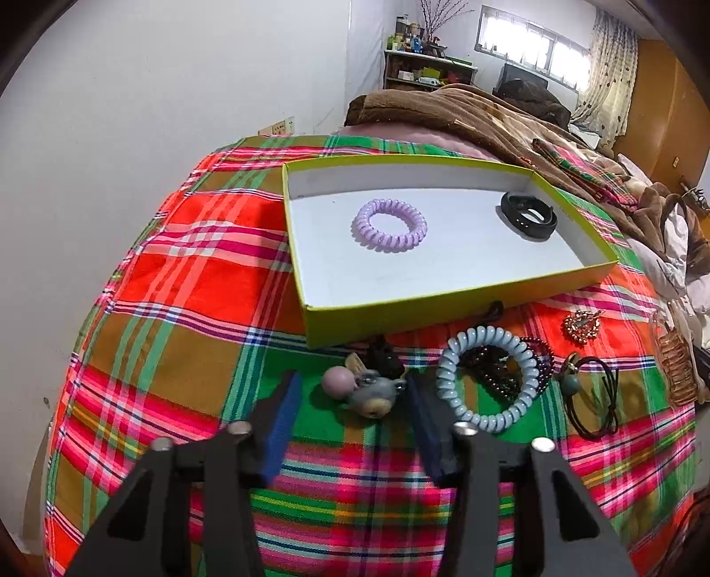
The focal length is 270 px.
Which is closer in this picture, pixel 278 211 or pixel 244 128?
pixel 278 211

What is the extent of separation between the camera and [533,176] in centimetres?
24.0

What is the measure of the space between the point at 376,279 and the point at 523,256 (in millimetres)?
128

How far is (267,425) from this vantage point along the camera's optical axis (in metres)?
0.080

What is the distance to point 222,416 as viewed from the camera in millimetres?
109

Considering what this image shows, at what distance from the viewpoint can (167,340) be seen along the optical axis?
12.5 centimetres

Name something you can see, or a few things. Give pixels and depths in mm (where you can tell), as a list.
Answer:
- pink ball (338, 383): 112 mm
- dark bead bracelet (502, 377)
- plaid cloth (187, 275): 152 mm
- animal hair tie (371, 393)

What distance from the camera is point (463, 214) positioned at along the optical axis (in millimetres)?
213

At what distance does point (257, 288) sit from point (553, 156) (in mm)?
809

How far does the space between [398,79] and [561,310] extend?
2346 millimetres

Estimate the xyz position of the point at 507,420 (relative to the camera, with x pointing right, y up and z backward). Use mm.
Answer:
(74, -55, -105)

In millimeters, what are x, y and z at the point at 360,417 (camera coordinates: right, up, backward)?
(4, -50, -115)

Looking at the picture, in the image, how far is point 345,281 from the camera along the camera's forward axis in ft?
0.526

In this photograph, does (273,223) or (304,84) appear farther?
(304,84)

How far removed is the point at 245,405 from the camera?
11.4cm

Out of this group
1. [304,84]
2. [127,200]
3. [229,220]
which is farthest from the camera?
[304,84]

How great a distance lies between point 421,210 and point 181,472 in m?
0.228

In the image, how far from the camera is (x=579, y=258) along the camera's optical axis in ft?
0.646
